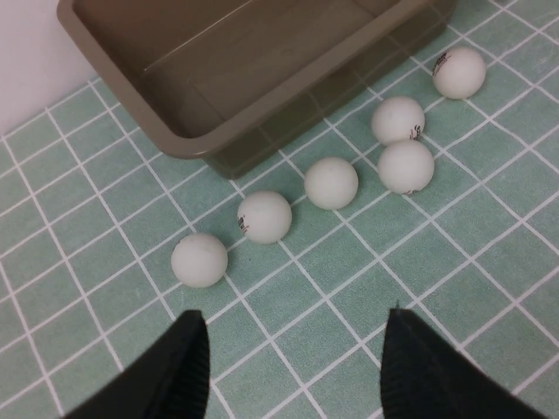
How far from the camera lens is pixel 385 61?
1.417ft

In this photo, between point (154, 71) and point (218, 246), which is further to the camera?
point (154, 71)

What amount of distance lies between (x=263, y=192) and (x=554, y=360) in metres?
0.217

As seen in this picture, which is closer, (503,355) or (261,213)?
(503,355)

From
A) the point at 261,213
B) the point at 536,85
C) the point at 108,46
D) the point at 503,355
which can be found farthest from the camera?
the point at 108,46

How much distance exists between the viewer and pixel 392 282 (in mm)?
364

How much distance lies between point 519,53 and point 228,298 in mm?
315

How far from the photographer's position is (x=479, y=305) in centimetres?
34.6

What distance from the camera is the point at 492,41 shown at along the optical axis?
456mm

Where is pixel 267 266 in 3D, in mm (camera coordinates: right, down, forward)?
(-9, 42, 387)

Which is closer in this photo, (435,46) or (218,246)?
(218,246)

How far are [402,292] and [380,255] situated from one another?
3.2cm

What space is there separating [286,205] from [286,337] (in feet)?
0.304

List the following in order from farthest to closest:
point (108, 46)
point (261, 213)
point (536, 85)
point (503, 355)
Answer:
point (108, 46) > point (536, 85) > point (261, 213) > point (503, 355)

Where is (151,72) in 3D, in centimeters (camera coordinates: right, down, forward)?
(-12.4, -13.2, 51.2)

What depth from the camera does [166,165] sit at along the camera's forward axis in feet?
1.482

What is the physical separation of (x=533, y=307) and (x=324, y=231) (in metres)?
0.149

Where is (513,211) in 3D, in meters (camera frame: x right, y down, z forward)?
(0.167, 0.001, 0.375)

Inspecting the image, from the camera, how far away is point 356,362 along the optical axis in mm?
342

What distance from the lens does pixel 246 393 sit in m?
0.345

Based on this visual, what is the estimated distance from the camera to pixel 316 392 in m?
0.337

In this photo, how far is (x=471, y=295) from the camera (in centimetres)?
35.0

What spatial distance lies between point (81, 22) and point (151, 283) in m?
0.215
